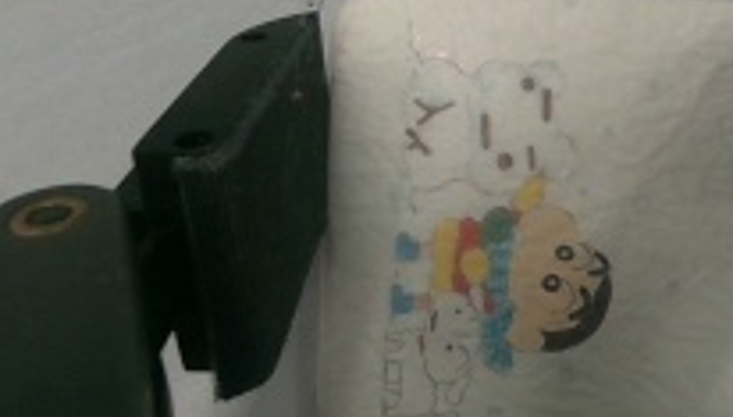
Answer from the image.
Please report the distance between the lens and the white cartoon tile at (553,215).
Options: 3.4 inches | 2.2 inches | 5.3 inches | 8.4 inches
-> 3.4 inches
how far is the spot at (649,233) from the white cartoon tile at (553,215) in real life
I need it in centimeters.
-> 1.1 centimeters
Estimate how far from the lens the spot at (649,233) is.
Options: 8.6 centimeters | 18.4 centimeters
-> 8.6 centimeters
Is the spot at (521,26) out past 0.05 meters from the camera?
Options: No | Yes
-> Yes
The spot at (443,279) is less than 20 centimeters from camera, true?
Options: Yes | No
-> Yes
